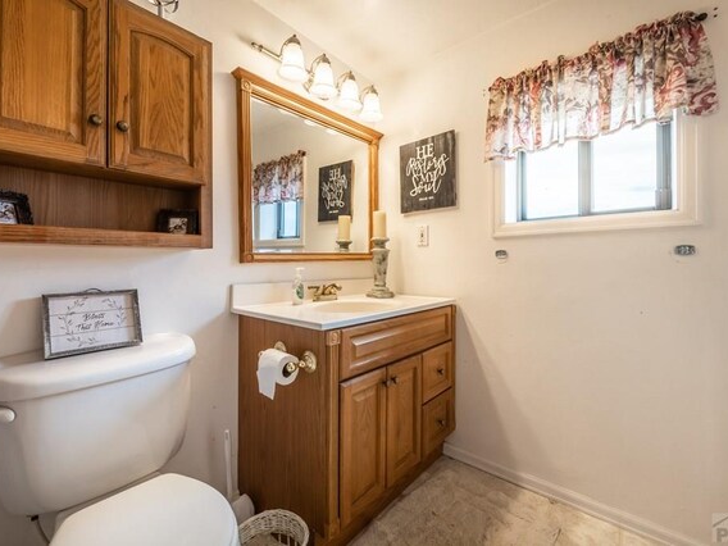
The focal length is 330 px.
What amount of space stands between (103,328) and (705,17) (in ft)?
7.53

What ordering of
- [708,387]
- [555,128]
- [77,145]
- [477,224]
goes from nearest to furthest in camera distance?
1. [77,145]
2. [708,387]
3. [555,128]
4. [477,224]

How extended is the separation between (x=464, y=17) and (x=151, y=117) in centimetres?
148

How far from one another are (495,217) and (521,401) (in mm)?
909

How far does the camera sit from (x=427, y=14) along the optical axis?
1.58 metres

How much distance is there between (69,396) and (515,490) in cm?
180

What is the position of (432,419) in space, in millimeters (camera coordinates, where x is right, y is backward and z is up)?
(333, -1634, -717)

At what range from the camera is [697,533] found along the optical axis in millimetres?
1264

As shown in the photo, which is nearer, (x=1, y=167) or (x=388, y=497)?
(x=1, y=167)

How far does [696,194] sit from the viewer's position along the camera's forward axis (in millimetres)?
1221

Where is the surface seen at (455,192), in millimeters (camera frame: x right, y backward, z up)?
(492, -1808, 434)

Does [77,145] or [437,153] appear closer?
[77,145]

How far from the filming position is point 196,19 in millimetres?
1290

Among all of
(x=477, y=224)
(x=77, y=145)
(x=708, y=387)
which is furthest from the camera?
(x=477, y=224)

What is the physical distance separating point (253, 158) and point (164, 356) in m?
0.90

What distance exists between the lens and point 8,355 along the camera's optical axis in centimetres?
91

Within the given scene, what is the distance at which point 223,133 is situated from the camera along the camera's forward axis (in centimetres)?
137

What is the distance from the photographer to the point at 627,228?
1.35m

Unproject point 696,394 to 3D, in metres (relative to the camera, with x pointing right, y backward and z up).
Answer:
(1.22, -1.26, -0.44)

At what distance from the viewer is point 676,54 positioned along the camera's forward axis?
122 cm

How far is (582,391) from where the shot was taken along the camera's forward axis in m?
1.48

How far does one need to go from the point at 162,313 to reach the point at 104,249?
0.29 meters

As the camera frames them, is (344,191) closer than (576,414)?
No
